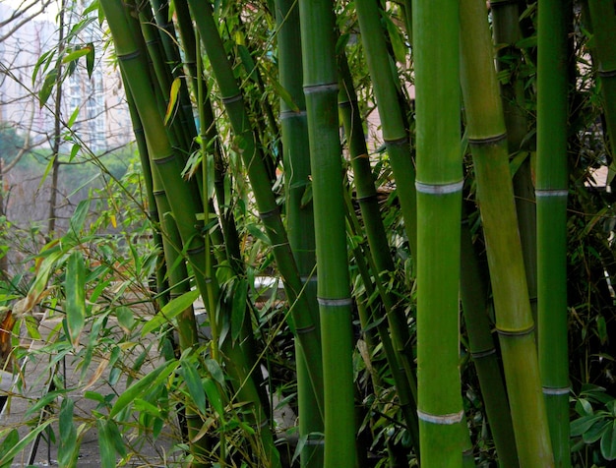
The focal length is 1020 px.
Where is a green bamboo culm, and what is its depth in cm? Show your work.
Location: (380, 258)
Edges: (341, 54), (418, 452)
Size in pixels = sqrt((418 - 341)**2 + (452 - 54)**2) = 405 px
Physical size ~ 81.5 cm
Distance = focal length * physical size / size in pixels = 1020 * 81.5 / 405 = 205.3 cm
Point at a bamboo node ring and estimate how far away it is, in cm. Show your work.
Location: (439, 188)
Edges: (415, 188), (462, 186)
Size in pixels = sqrt((462 - 415)**2 + (188 - 186)**2) = 47 px
Physical size ~ 6.3 cm
Distance = focal length * physical size / size in pixels = 1020 * 6.3 / 47 = 136.7 cm
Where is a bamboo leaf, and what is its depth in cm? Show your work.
Location: (75, 296)
Edges: (75, 346), (76, 251)
Size in pixels = sqrt((76 - 75)**2 + (346 - 251)**2) = 95 px
Physical size ~ 15.4 cm
Distance = focal length * physical size / size in pixels = 1020 * 15.4 / 95 = 165.3 cm
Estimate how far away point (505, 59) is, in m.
1.877
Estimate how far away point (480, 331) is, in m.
1.756
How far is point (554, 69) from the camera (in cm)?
163.9
